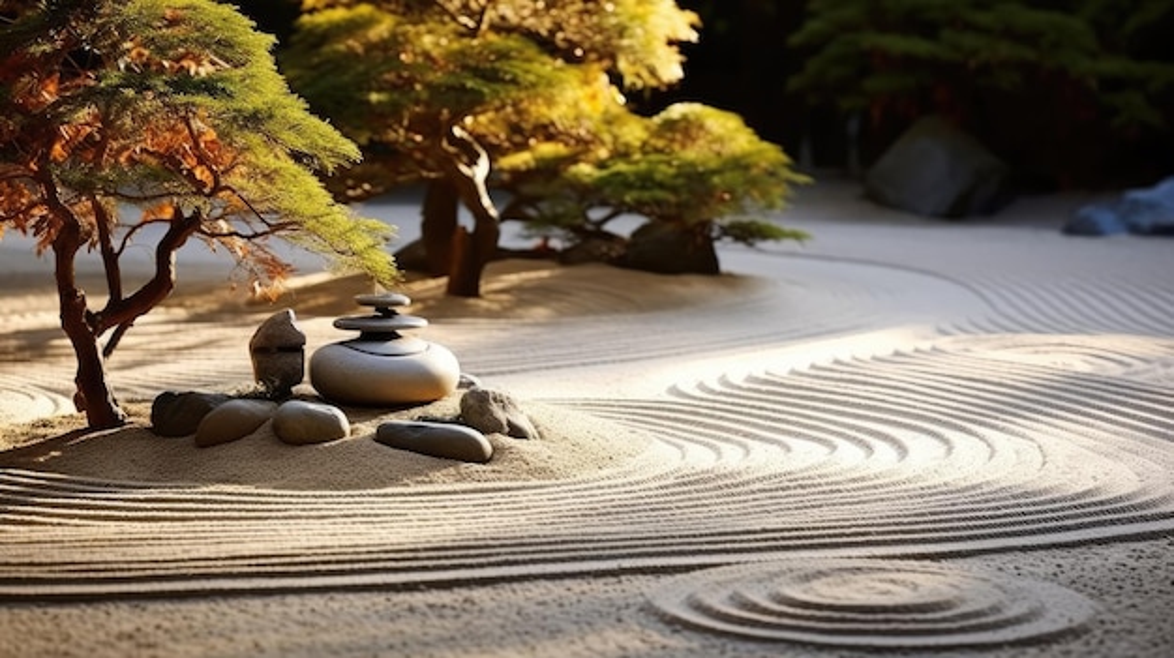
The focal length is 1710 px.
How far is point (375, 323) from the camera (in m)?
6.414
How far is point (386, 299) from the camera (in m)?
6.430
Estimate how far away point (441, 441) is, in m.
5.723
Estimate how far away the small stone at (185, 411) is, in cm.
600.0
